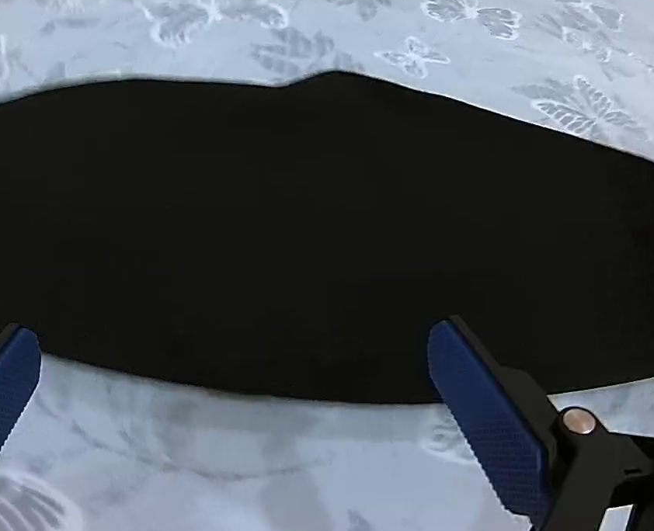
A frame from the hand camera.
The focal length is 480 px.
**Estimate the distance from the camera to the spot at 331,487. Answer in a sentence.**
Looking through the camera, the spot at 331,487 is about 19.9 cm away.

**Can you tell how far the spot at 392,268 is from the camera? Answer in a sentence.**
Measured from the camera, the spot at 392,268 is 25.7 cm away.

**What is the distance between the camera and the spot at 334,318? Answer in a sentence.**
In this image, the depth of the spot at 334,318 is roughly 23.9 cm.

